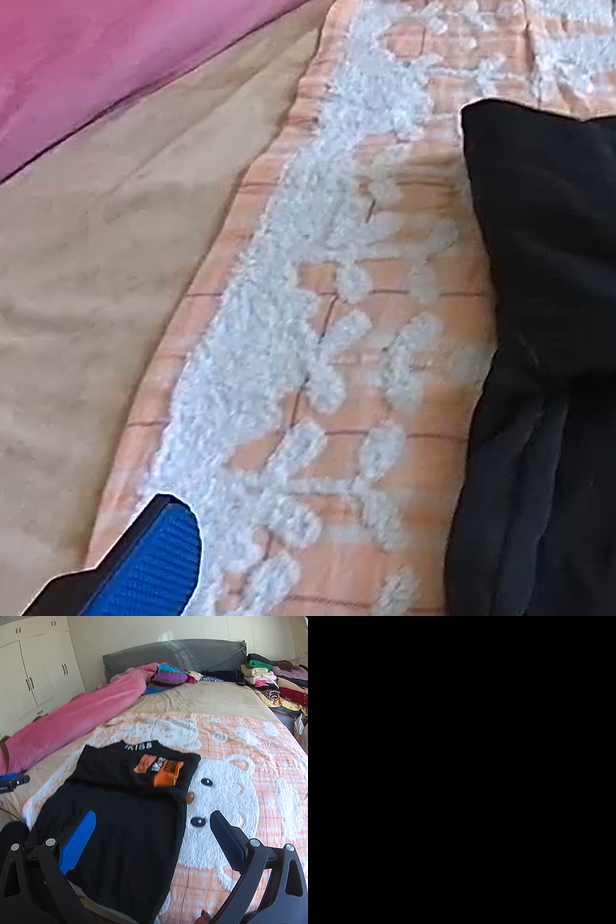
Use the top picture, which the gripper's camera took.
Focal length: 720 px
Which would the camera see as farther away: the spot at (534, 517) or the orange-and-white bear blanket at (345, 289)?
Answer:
the orange-and-white bear blanket at (345, 289)
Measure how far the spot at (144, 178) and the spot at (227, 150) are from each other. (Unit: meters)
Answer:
around 0.054 m
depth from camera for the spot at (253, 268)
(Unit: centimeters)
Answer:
around 35.8 cm
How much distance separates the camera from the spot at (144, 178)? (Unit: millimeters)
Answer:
around 424 mm
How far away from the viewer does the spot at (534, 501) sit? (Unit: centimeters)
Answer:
around 23.1 cm
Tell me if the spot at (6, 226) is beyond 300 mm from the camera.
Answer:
yes
